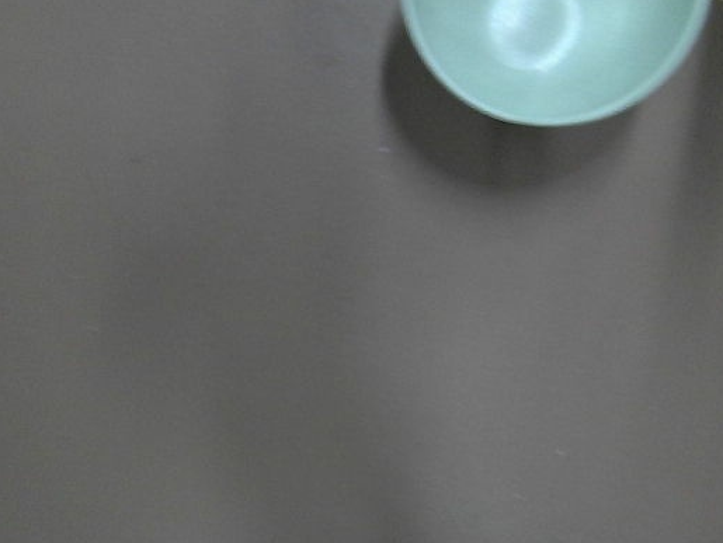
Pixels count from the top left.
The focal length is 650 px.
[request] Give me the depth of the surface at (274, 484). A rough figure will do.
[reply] About 0.34 m
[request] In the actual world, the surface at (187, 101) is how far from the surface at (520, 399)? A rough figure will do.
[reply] About 0.23 m
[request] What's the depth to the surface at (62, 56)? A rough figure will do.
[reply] About 0.35 m
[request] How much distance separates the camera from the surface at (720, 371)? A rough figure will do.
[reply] About 0.33 m
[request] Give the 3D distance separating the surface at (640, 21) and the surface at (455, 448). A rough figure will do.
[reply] About 0.24 m
